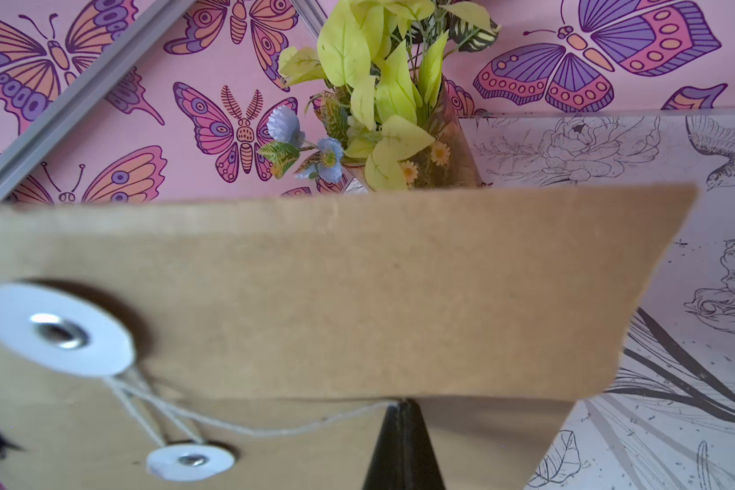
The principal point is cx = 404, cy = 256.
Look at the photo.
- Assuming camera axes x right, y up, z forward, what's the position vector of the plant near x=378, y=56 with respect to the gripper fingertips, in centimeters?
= [-2.7, 25.0, 23.7]
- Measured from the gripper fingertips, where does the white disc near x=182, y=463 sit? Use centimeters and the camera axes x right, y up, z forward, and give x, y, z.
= [-8.1, -2.2, 1.4]
